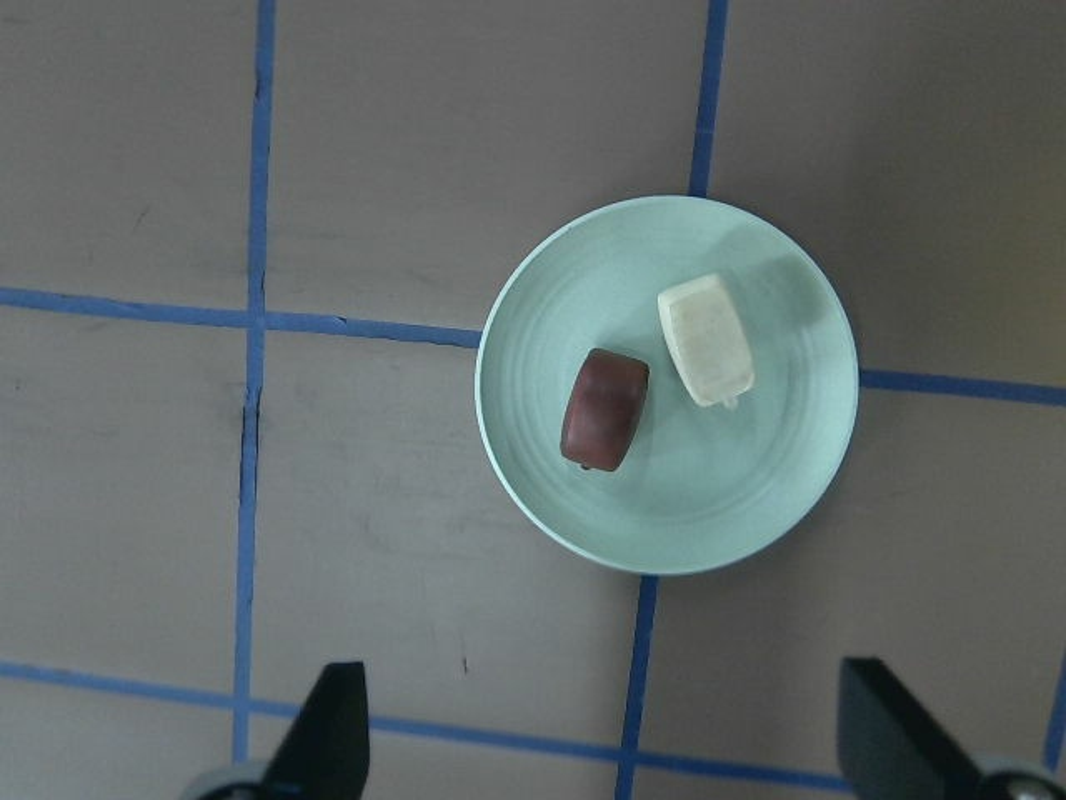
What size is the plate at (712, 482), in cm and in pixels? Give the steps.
Actual span ~ 20.0 cm
Opposite edges: (475, 385), (856, 385)
Apparent span = 856 - 475 = 381 px
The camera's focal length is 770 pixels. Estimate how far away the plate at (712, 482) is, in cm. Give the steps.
Depth = focal length * actual span / apparent span = 770 * 20.0 / 381 = 40.4 cm
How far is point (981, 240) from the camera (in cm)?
40.6
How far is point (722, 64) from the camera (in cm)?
40.4
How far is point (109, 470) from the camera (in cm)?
46.7
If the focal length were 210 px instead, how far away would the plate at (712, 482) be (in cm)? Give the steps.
Depth = focal length * actual span / apparent span = 210 * 20.0 / 381 = 11.0 cm
